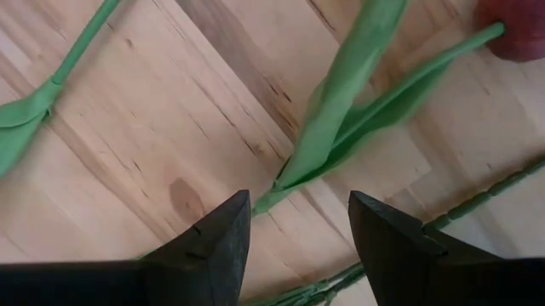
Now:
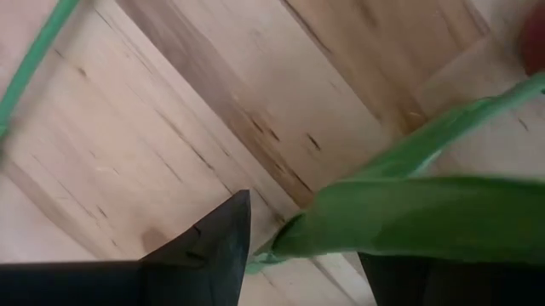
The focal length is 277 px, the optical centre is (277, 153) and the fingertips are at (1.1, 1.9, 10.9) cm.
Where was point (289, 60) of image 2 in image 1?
[302, 36]
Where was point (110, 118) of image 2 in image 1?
[150, 82]
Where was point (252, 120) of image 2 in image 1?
[269, 84]
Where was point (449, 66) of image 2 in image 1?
[426, 43]
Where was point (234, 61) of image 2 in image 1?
[257, 36]
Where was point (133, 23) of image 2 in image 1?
[176, 3]
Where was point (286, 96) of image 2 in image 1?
[298, 65]
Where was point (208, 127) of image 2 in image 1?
[233, 91]
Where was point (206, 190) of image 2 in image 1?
[229, 146]
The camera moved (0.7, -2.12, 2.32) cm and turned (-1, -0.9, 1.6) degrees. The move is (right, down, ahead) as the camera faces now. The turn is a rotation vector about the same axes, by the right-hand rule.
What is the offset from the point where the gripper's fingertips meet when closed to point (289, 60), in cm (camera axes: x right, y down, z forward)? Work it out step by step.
Same point in image 1: (302, 36)
Lens distortion: small
Without the rotation = (302, 36) rotated by (1, 0.9, -1.6) degrees = (303, 29)
Disparity in y = 29 - 60 = -31 px
Pixels from centre = 29 - 153 = -124 px
Depth = (focal length × move down - pixels from centre × move ahead) / disparity = (277 × (-2.12) - (-124) × 2.32) / (-31) = (-587.24 - (-287.68)) / (-31) = -299.56 / (-31) = 9.7 cm
Right of the camera = (x - centre x) × depth / focal length = (289 - 277) × 9.7 / 277 = 0.4 cm
Down from the camera = (y - centre y) × depth / focal length = (60 - 153) × 9.7 / 277 = -3.3 cm
From the fingertips = (right, down, depth) - fingertips = (0.4, -3.3, 9.7) - (1.1, 1.9, 10.9) = (-0.7, -5.2, -1.2) cm
Would closing now pinch that exact spot? no
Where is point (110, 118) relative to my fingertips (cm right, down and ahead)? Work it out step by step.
Same point in image 1: (150, 82)
Lens distortion: small
Without the rotation = (150, 82) rotated by (1, 0.9, -1.6) degrees = (153, 81)
Disparity in x = 153 - 110 = 43 px
Pixels from centre = 153 - 277 = -124 px
Depth = (focal length × move right - pixels from centre × move ahead) / disparity = (277 × 0.7 - (-124) × 2.32) / 43 = (193.9 - (-287.68)) / 43 = 481.58 / 43 = 11.2 cm
Right of the camera = (x - centre x) × depth / focal length = (110 - 277) × 11.2 / 277 = -6.8 cm
Down from the camera = (y - centre y) × depth / focal length = (118 - 153) × 11.2 / 277 = -1.4 cm
From the fingertips = (right, down, depth) - fingertips = (-6.8, -1.4, 11.2) - (1.1, 1.9, 10.9) = (-7.9, -3.3, 0.3) cm
Would closing now pinch that exact spot? no
